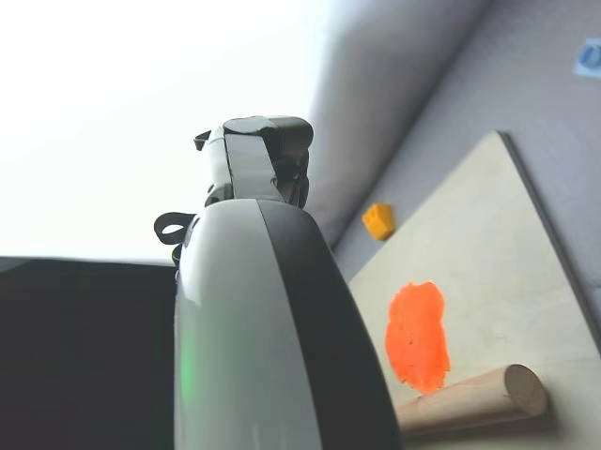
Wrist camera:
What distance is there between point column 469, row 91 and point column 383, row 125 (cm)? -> That's roughly 9.1 centimeters.
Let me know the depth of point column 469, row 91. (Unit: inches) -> Around 8.8 inches.
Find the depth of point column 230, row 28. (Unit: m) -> Close to 0.235 meters.
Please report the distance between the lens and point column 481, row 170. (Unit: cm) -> About 20.3 centimeters.
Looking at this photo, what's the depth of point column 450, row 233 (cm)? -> 23.3 centimeters, roughly.
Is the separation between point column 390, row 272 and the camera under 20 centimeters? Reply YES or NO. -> NO
